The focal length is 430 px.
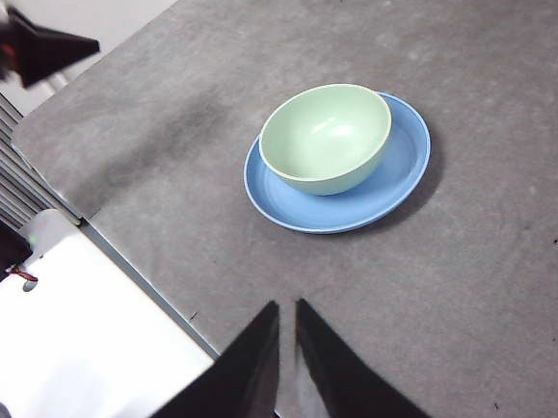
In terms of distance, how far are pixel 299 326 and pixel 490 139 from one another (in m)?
0.405

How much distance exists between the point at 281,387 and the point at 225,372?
29.6 centimetres

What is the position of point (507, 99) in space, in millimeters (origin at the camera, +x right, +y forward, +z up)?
(243, 461, 116)

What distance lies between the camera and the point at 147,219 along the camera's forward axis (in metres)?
0.515

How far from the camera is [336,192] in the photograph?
1.381ft

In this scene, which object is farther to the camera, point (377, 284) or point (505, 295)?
point (377, 284)

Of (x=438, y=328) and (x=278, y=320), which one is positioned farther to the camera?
(x=438, y=328)

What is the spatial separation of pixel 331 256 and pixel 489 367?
15.8cm

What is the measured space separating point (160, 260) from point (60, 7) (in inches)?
43.35

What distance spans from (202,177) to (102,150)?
18.6cm

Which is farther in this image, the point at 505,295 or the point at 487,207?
the point at 487,207

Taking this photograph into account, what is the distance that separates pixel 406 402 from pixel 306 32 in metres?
0.646

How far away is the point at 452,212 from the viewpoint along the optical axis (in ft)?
1.320

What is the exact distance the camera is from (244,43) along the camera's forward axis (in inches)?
26.78

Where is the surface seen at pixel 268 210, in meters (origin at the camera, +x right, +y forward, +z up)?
(-0.011, 0.448, -0.002)

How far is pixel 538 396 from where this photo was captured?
0.301 meters

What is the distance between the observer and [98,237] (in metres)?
0.526

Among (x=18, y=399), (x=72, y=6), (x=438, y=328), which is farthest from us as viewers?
(x=72, y=6)

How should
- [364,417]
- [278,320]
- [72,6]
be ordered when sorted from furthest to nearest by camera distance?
[72,6] > [278,320] > [364,417]

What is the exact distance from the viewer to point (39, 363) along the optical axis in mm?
434

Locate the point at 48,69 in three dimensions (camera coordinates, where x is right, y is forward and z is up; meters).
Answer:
(-0.227, 0.434, 0.137)

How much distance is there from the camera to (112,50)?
78.9 centimetres

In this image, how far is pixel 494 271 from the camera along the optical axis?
1.179 feet
